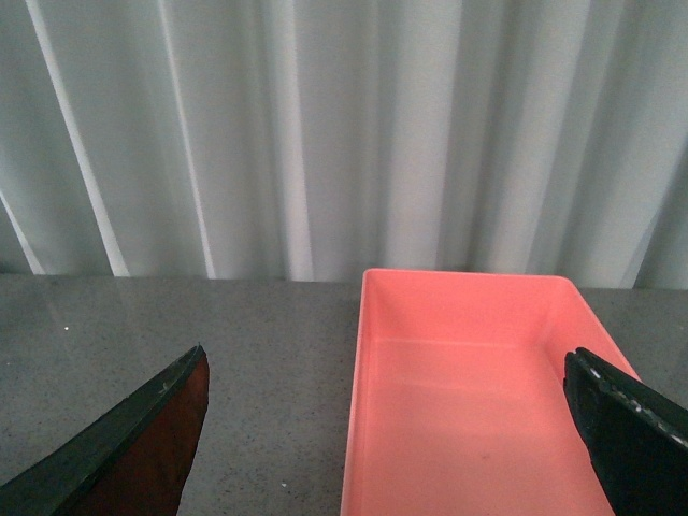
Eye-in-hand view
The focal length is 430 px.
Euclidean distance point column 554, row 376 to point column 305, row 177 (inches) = 16
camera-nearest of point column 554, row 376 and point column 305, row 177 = point column 554, row 376
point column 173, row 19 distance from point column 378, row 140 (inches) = 12
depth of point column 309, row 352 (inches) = 21
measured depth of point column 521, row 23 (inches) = 21
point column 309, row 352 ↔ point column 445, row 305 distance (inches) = 7
